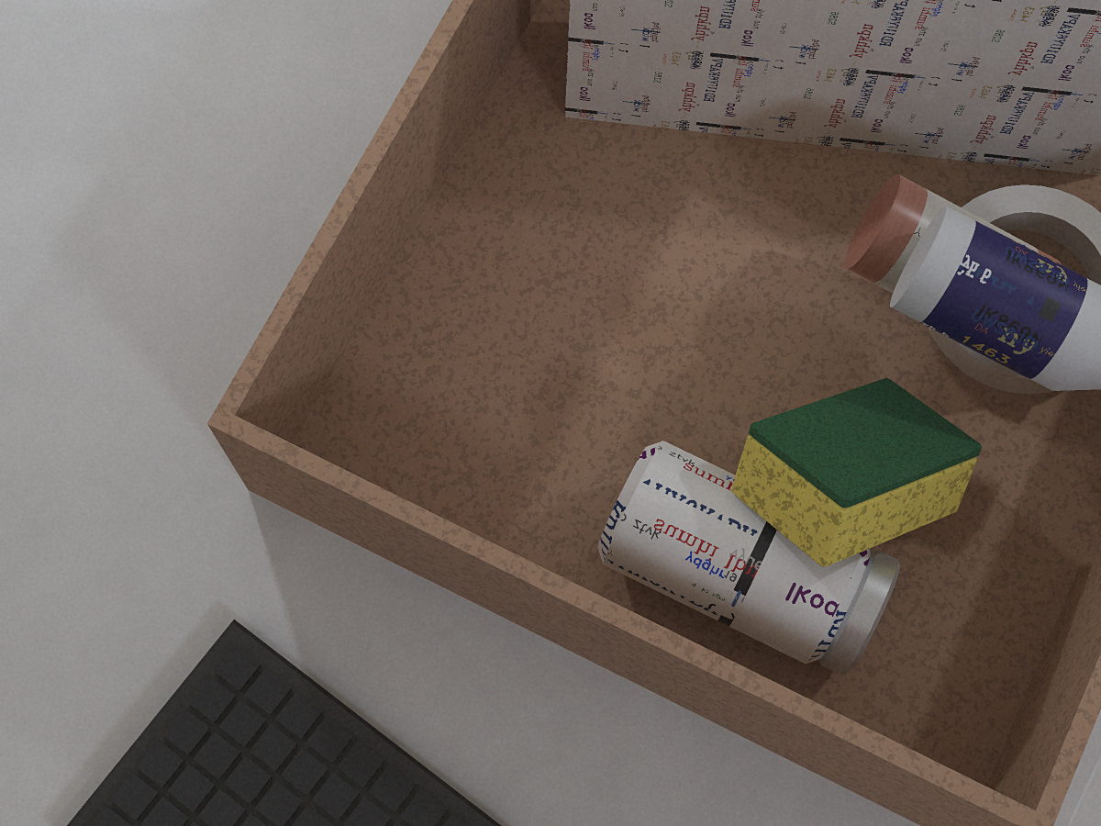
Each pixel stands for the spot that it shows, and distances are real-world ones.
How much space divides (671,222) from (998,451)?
207 millimetres

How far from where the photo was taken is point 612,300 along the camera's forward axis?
930 mm

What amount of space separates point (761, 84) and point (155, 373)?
1.124 ft

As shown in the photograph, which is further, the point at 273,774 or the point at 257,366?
the point at 273,774

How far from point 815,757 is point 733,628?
7.2 cm

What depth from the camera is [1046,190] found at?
0.924m

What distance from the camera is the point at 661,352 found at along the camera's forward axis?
922mm

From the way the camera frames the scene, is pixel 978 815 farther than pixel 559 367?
No

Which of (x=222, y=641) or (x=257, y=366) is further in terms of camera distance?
(x=222, y=641)

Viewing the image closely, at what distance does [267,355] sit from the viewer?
2.612 feet

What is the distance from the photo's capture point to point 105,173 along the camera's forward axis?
3.118 feet

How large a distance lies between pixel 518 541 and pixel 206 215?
24.3 centimetres

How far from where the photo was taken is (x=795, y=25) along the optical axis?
83.8 cm

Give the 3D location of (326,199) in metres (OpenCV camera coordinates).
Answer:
(-0.119, -0.113, 0.948)

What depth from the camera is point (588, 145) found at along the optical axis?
955 mm

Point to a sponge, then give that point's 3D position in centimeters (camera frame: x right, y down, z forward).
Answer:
(854, 470), at (13.6, 2.6, 79.9)

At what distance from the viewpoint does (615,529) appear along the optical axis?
83.6cm

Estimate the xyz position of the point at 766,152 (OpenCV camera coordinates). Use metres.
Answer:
(0.116, -0.139, 0.955)
